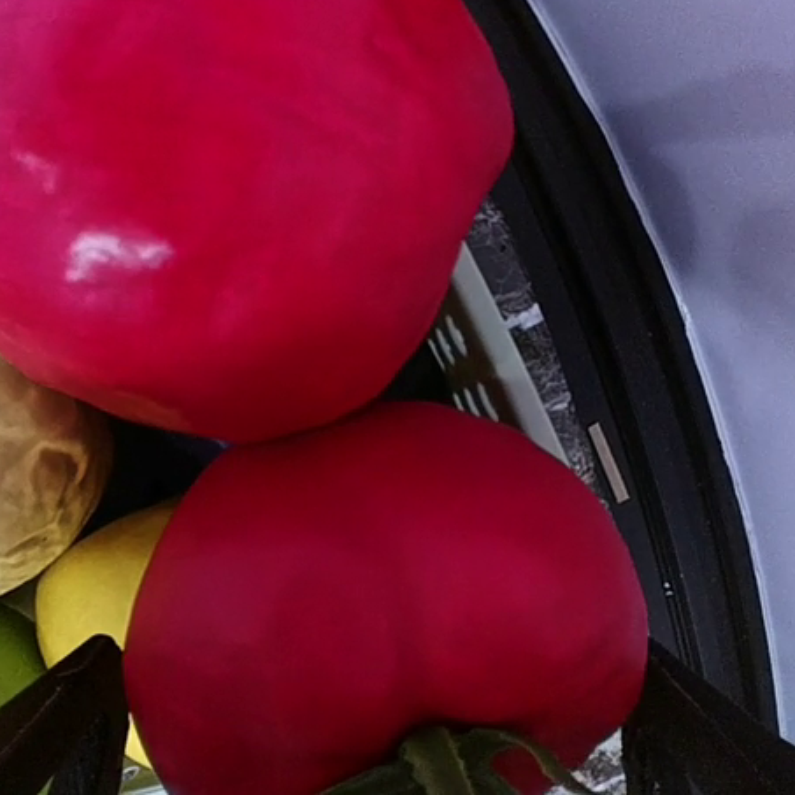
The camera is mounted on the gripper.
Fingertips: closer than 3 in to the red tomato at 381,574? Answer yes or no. Yes.
